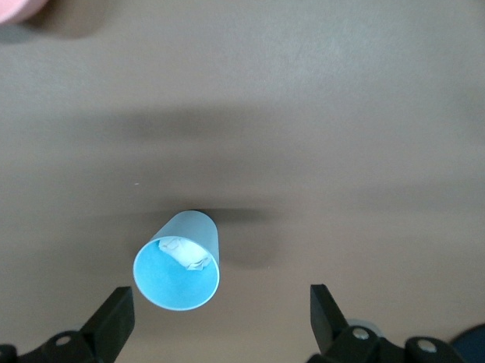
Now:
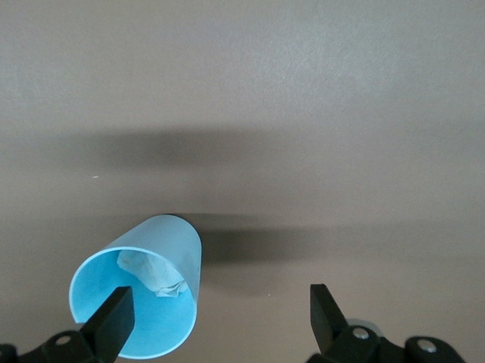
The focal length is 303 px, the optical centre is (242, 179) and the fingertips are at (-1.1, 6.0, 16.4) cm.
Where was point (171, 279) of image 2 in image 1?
[197, 257]
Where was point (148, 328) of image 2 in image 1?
[183, 291]
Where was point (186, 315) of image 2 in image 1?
[210, 281]
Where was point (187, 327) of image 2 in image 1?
[212, 289]
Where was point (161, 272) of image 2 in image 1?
[189, 252]
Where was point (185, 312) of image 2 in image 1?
[209, 279]
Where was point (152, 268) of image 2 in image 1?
[183, 249]
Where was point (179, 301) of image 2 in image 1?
[204, 273]
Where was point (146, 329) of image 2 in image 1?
[182, 292]
